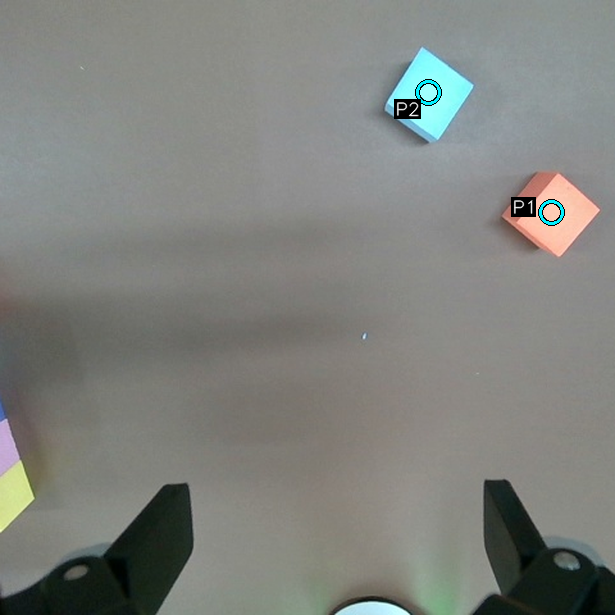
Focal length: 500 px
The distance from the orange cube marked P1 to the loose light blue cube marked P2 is 16.7 cm.
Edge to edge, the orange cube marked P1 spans 7.6 cm.
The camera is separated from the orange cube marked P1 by 49.3 cm.
